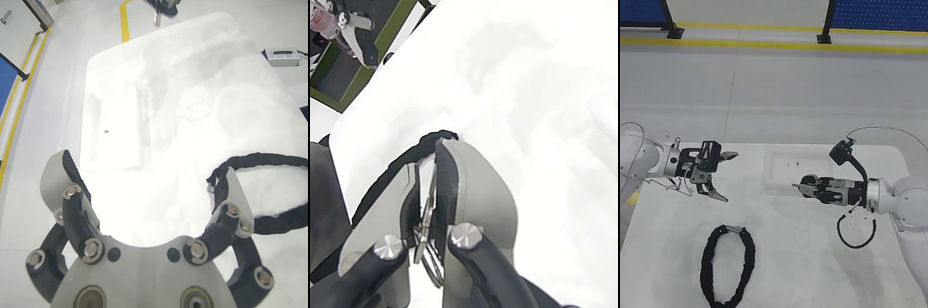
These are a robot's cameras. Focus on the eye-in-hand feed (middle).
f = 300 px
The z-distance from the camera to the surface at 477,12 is 55.9 cm.
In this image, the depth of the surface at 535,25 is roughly 47.1 cm.
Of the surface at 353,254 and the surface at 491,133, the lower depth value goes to the surface at 353,254.
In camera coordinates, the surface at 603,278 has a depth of 30.5 cm.
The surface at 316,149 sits 67.5 cm from the camera.
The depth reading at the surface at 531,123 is 41.4 cm.
